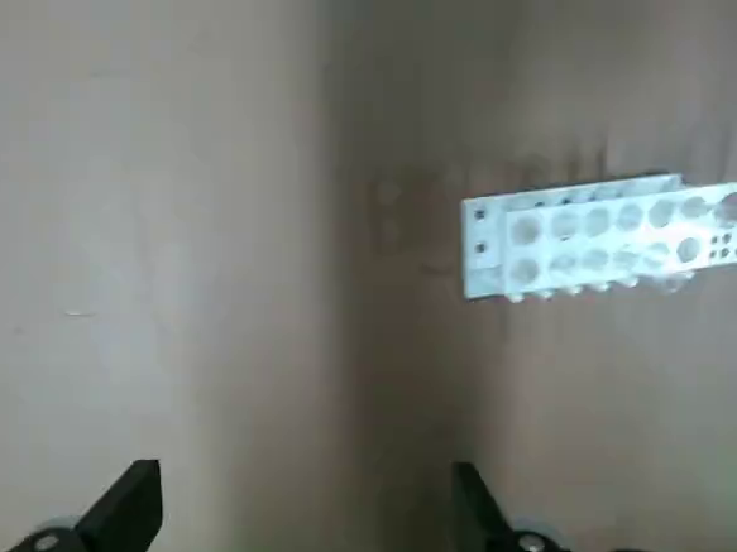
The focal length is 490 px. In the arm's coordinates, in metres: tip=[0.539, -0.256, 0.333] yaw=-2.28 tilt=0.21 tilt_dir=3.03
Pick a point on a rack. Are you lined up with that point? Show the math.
Rack: at (592, 241)
Where the gripper would land: (289, 260)
Gap right in the image ≈ 0.245 m
Gap up in the image ≈ 0.027 m
Image right, in the arm's axes = (cos(yaw), sin(yaw)) = (cos(-2.28), sin(-2.28)) = (-0.651, -0.759)
Image up, in the arm's axes = (-sin(yaw), cos(yaw)) = (0.759, -0.651)
Move = gap right * image right + gap up * image up = 0.245 * (-0.651, -0.759) + 0.027 * (0.759, -0.651) = (-0.139, -0.204) m
Target = tip + move = (0.539, -0.256) + (-0.139, -0.204) = (0.400, -0.460) m
Distance to move = sqrt((-0.139)^2 + (-0.204)^2) = 0.247 m
Lined up (within 0.02 m)? 0.247 >= 0.02, so no
